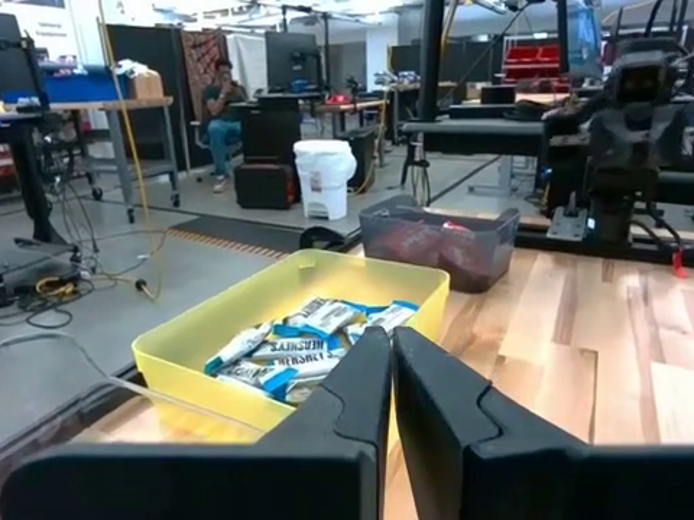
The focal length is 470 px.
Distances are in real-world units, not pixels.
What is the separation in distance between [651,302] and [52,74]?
12.163ft

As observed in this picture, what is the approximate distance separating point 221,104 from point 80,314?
274.4cm

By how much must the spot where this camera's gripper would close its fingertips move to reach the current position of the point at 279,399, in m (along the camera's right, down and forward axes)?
(-0.066, 0.094, 0.273)

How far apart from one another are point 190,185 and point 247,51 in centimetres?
151.3

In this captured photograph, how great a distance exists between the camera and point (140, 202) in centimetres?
447.3

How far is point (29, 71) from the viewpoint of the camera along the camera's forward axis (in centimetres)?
268.2

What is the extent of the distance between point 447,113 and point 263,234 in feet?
8.618

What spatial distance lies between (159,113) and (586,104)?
170.46 inches

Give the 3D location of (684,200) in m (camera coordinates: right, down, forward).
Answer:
(0.661, -0.118, 0.907)

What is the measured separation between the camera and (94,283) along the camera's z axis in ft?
9.564

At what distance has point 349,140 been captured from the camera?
4367 mm

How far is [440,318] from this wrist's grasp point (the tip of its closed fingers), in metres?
0.372

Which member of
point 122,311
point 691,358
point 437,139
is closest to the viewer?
point 691,358

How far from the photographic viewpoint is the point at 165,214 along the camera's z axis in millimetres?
4327

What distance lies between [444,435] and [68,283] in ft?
10.813

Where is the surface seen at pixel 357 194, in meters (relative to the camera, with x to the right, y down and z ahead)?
(0.101, -0.620, 4.429)

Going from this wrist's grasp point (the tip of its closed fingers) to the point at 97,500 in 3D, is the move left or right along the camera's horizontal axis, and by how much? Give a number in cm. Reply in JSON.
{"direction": "left", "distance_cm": 3.0}

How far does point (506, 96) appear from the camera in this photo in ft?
4.490

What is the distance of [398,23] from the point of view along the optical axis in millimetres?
4896

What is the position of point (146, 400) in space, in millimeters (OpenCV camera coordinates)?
(-176, 124, 408)

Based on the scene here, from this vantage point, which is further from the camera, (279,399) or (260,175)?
(260,175)

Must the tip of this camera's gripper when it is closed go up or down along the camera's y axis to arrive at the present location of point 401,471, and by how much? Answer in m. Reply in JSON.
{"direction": "down", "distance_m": 0.126}

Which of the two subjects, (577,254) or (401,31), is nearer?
(577,254)

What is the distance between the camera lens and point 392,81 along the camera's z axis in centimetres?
498.8

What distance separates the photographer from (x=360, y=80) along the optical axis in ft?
16.679

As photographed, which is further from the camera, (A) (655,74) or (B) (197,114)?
(B) (197,114)

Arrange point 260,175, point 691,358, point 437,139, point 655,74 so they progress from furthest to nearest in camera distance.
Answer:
point 260,175
point 437,139
point 655,74
point 691,358
